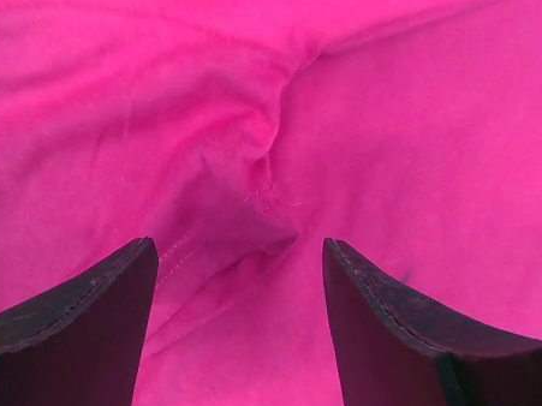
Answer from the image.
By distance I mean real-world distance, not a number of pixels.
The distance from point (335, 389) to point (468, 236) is 8.6 centimeters.
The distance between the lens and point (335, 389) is 20.5 centimeters.
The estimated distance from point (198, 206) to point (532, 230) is 13.5 centimeters.
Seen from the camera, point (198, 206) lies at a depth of 18.2 centimeters.
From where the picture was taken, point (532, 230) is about 19.3 centimeters away.
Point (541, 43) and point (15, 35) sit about 19.7 centimeters from each other.
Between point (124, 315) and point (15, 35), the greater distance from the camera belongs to point (15, 35).
